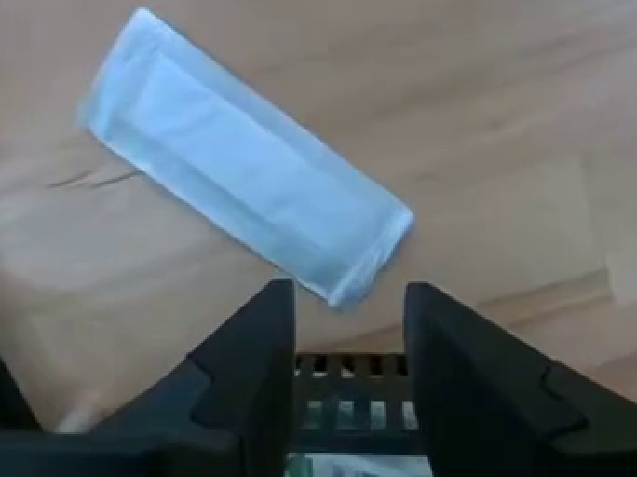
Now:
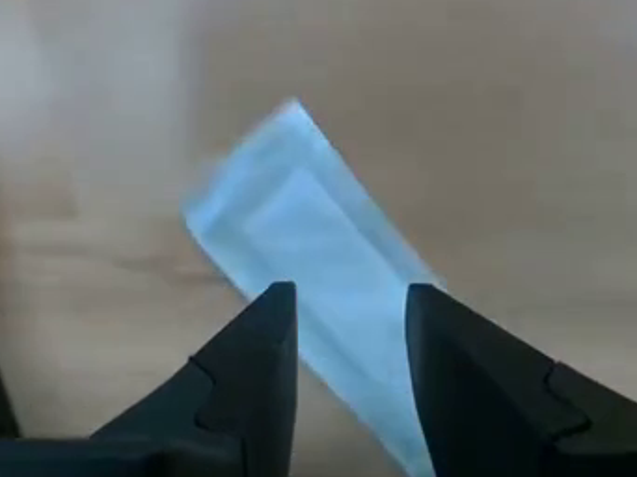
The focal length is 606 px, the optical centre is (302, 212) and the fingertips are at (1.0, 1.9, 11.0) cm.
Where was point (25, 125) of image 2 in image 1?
out of view
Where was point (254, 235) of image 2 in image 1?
[143, 123]
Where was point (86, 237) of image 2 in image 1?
[21, 172]
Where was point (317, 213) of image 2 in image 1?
[186, 90]
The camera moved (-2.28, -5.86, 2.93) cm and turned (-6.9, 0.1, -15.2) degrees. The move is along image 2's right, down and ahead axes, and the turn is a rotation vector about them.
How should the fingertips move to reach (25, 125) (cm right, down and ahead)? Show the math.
Match in image 1: out of view, so can't triangulate
Depth by eye: about 12.9 cm
Right of the camera = (x - centre x) * depth / focal length = (25 - 302) * 12.9 / 606 = -5.9 cm
Down from the camera = (y - centre y) * depth / focal length = (125 - 212) * 12.9 / 606 = -1.9 cm
From the fingertips = (right, down, depth) - fingertips = (-5.9, -1.9, 12.9) - (1.0, 1.9, 11.0) = (-6.9, -3.8, 1.9) cm
Is that point where the fingertips would close? no
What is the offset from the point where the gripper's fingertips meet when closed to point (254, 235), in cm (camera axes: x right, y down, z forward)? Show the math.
Match in image 1: (143, 123)
Lens distortion: small
With the camera's turn undone = (143, 123) rotated by (6.9, -0.1, 15.2) degrees = (177, 7)
Parallax in y = 7 - 235 = -228 px
Pixels from centre = 7 - 212 = -205 px
Depth = (focal length * move down - pixels from centre * move ahead) / parallax = (606 * (-5.86) - (-205) * 2.93) / (-228) = (-3551.16 - (-600.65)) / (-228) = -2950.51 / (-228) = 12.9 cm
Right of the camera = (x - centre x) * depth / focal length = (254 - 302) * 12.9 / 606 = -1.0 cm
Down from the camera = (y - centre y) * depth / focal length = (235 - 212) * 12.9 / 606 = 0.5 cm
From the fingertips = (right, down, depth) - fingertips = (-1.0, 0.5, 12.9) - (1.0, 1.9, 11.0) = (-2.0, -1.4, 1.9) cm
Is that point where the fingertips would close? no
